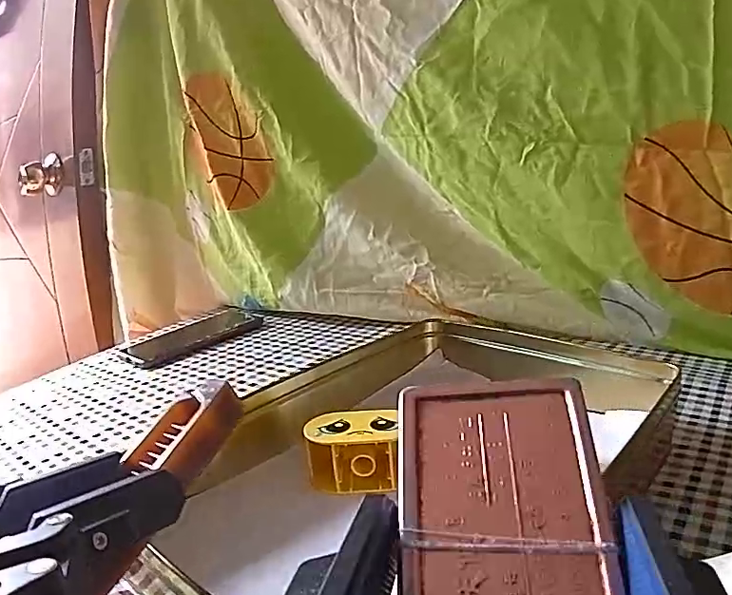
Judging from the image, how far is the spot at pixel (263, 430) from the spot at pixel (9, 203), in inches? Approx. 34.1 inches
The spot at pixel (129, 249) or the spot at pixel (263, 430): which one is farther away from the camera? The spot at pixel (129, 249)
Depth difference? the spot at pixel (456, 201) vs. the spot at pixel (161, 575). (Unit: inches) Approx. 13.6 inches
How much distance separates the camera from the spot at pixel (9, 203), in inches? Approx. 35.9 inches
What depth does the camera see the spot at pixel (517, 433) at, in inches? Approx. 4.6 inches
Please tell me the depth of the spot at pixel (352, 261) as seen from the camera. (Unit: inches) Approx. 24.3 inches
